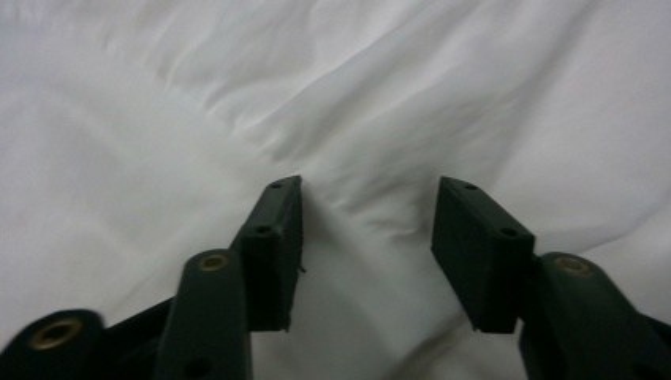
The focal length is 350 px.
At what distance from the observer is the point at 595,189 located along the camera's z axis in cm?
12.7

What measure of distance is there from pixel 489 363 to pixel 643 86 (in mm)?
134

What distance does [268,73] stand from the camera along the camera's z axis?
16.6 cm

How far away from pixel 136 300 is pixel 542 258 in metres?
0.13

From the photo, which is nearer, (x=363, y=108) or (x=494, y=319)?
(x=494, y=319)

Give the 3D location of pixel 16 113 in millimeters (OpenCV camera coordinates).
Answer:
(-183, -44, 197)

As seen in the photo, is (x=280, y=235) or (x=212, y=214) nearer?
(x=280, y=235)

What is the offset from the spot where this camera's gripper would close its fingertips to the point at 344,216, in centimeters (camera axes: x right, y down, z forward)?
(-0.6, 0.3, 1.0)

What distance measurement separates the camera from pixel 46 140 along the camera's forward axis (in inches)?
7.21

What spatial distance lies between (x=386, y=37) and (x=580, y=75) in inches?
3.39

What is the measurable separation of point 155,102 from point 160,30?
51mm

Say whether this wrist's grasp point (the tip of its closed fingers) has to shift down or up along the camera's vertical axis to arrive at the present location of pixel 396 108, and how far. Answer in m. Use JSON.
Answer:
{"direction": "up", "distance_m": 0.039}

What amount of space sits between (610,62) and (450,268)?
0.433 feet

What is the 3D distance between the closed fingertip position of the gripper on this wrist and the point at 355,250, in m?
0.01

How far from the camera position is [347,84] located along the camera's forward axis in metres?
0.15

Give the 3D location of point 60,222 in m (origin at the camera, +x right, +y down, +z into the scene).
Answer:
(-0.126, 0.015, 0.157)

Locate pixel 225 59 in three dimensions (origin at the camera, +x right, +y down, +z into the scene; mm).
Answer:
(-55, -66, 173)

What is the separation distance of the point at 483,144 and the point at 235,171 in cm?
9.9

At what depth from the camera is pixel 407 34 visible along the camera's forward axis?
0.519ft

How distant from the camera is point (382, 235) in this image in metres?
0.12

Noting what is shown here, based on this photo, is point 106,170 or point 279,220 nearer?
point 279,220

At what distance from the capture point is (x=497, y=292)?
7.2 cm

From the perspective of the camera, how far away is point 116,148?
0.17m

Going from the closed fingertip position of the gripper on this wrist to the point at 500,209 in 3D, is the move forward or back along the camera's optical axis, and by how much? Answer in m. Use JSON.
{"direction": "back", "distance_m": 0.031}

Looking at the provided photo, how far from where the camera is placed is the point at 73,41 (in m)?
0.21
